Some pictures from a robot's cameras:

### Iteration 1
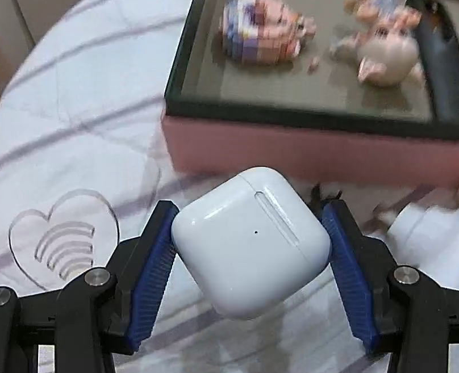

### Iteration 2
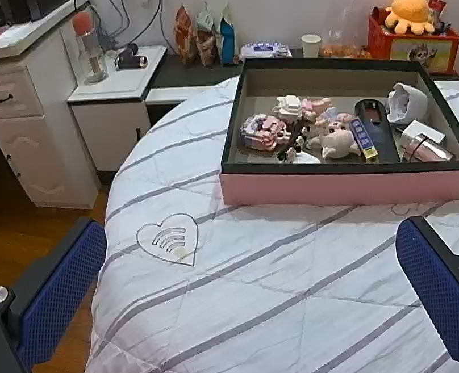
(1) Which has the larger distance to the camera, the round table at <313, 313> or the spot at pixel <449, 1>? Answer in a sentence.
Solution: The spot at pixel <449, 1> is further away.
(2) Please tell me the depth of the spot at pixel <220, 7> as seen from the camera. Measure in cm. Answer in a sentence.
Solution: It's roughly 118.2 cm from the lens.
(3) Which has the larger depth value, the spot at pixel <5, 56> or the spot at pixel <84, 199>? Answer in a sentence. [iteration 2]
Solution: The spot at pixel <84, 199> lies farther out.
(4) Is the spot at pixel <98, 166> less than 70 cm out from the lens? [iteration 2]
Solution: No.
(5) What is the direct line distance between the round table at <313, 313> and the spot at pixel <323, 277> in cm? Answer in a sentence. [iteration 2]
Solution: I get 3.7 cm.
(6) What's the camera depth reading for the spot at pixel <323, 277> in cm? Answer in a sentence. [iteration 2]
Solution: I'd estimate 30.8 cm.
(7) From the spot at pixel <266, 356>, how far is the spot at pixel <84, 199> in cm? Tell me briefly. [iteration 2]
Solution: Best guess: 121.9 cm.
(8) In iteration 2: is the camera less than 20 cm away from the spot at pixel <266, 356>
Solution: No.
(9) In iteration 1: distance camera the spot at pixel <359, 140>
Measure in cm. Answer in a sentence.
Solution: It's roughly 14.9 cm from the lens.
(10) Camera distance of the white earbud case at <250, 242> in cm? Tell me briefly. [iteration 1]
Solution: 10.8 cm.
